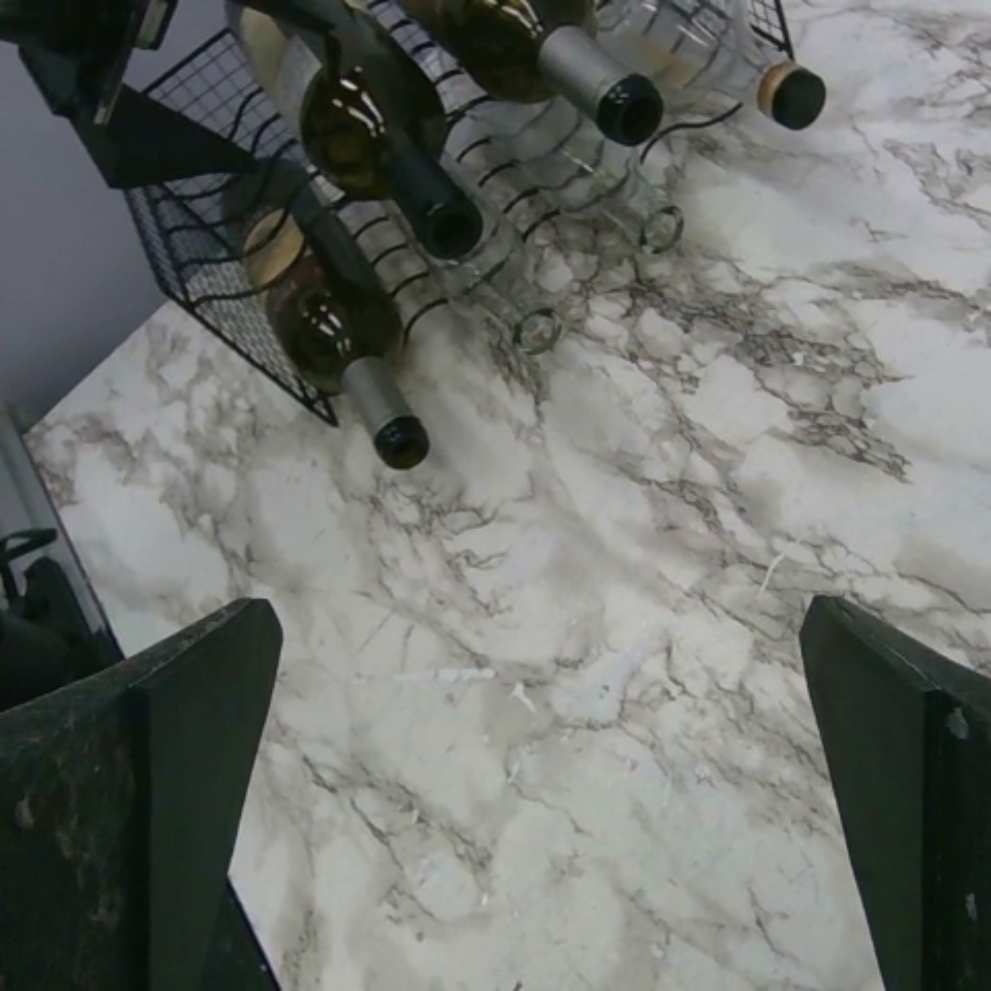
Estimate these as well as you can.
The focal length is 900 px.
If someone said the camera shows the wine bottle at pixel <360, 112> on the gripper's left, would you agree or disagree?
agree
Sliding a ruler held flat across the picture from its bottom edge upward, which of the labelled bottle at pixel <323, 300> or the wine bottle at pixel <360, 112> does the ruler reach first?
the labelled bottle
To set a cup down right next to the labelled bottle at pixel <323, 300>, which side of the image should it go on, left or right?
left
